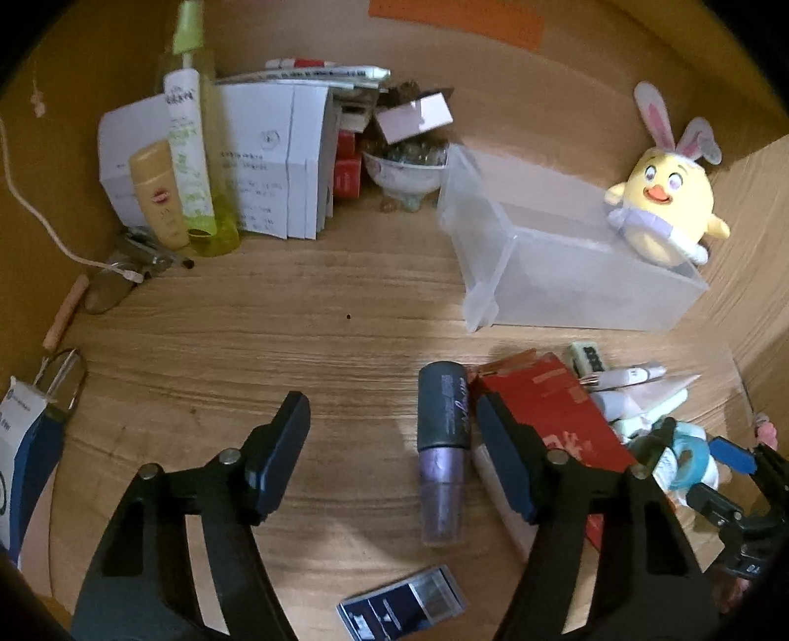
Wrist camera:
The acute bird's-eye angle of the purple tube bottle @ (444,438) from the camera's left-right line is 89°.
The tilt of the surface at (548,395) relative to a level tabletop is 4°.
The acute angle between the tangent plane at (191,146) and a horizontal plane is 90°.
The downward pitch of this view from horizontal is 48°.
